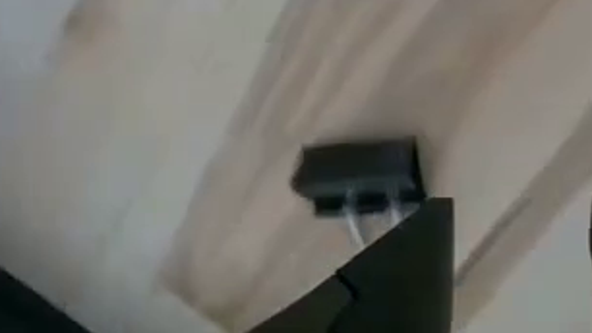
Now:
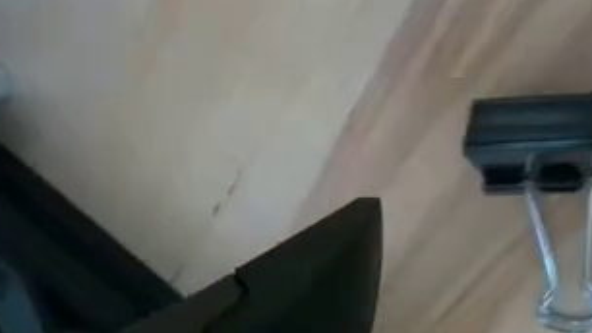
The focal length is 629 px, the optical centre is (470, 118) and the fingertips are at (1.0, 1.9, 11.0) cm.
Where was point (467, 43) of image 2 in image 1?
[296, 106]
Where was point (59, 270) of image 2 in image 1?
out of view
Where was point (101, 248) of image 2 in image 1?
[0, 285]
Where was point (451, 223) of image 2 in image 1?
[290, 243]
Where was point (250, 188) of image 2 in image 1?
[129, 227]
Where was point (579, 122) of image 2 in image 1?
[383, 160]
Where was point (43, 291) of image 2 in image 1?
out of view
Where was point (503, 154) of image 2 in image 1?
[329, 187]
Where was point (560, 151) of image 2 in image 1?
[370, 182]
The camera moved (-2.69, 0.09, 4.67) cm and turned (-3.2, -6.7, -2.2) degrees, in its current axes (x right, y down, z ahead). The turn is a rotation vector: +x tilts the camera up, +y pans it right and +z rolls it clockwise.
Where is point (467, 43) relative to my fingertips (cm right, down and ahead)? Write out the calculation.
In image 1: (296, 106)
Lens distortion: small
Without the rotation = (296, 106) rotated by (3.2, 6.7, 2.2) degrees = (374, 66)
Shift in x = 374 - 467 = -93 px
Pixels from centre = 374 - 470 = -96 px
Depth = (focal length * move right - pixels from centre * move ahead) / shift = (629 * (-2.69) - (-96) * 4.67) / (-93) = (-1692.01 - (-448.32)) / (-93) = -1243.69 / (-93) = 13.4 cm
Right of the camera = (x - centre x) * depth / focal length = (467 - 470) * 13.4 / 629 = -0.1 cm
Down from the camera = (y - centre y) * depth / focal length = (43 - 118) * 13.4 / 629 = -1.6 cm
From the fingertips = (right, down, depth) - fingertips = (-0.1, -1.6, 13.4) - (1.0, 1.9, 11.0) = (-1.1, -3.5, 2.4) cm
If I closed now, would that point be between the fingertips? no
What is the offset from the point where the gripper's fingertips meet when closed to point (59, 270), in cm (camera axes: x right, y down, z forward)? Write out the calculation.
In image 1: out of view, so can't triangulate
Estimated depth ≈ 16.1 cm
Right of the camera ≈ -10.7 cm
Down from the camera ≈ 3.9 cm
From the fingertips = (right, down, depth) - fingertips = (-10.7, 3.9, 16.1) - (1.0, 1.9, 11.0) = (-11.7, 2.0, 5.1) cm
If I closed now, would that point be between the fingertips? no
